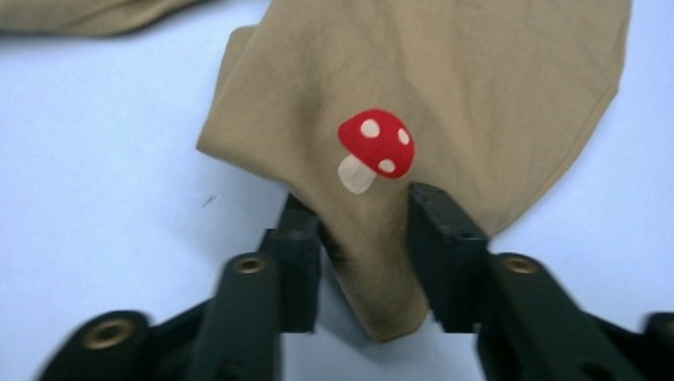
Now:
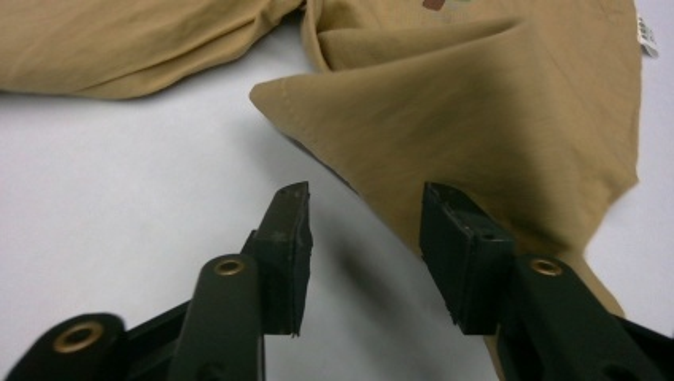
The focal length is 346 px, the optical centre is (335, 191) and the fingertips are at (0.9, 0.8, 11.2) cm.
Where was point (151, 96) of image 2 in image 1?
[136, 31]
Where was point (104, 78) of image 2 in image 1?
[87, 11]
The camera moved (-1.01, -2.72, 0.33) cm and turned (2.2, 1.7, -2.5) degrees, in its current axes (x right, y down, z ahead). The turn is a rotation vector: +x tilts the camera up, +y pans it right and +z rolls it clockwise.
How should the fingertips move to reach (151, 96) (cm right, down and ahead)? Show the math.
In image 1: (136, 31)
Lens distortion: small
With the camera's turn undone = (136, 31) rotated by (-2.2, -1.7, 2.5) degrees = (133, 36)
Shift in y = 36 - 96 = -60 px
Pixels from centre = 36 - 191 = -155 px
Depth = (focal length · move down - pixels from centre · move ahead) / shift = (346 · (-2.72) - (-155) · 0.33) / (-60) = (-941.12 - (-51.15)) / (-60) = -889.97 / (-60) = 14.8 cm
Right of the camera = (x - centre x) · depth / focal length = (151 - 335) · 14.8 / 346 = -7.9 cm
Down from the camera = (y - centre y) · depth / focal length = (96 - 191) · 14.8 / 346 = -4.1 cm
Offset = (right, down, depth) - fingertips = (-7.9, -4.1, 14.8) - (0.9, 0.8, 11.2) = (-8.8, -4.9, 3.6) cm
Would closing now pinch that exact spot? no
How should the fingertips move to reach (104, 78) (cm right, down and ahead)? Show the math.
In image 1: (87, 11)
Lens distortion: small
With the camera's turn undone = (87, 11) rotated by (-2.2, -1.7, 2.5) degrees = (84, 13)
Shift in y = 13 - 78 = -65 px
Pixels from centre = 13 - 191 = -178 px
Depth = (focal length · move down - pixels from centre · move ahead) / shift = (346 · (-2.72) - (-178) · 0.33) / (-65) = (-941.12 - (-58.74)) / (-65) = -882.38 / (-65) = 13.6 cm
Right of the camera = (x - centre x) · depth / focal length = (104 - 335) · 13.6 / 346 = -9.1 cm
Down from the camera = (y - centre y) · depth / focal length = (78 - 191) · 13.6 / 346 = -4.4 cm
Offset = (right, down, depth) - fingertips = (-9.1, -4.4, 13.6) - (0.9, 0.8, 11.2) = (-10.0, -5.2, 2.4) cm
Would closing now pinch that exact spot? no
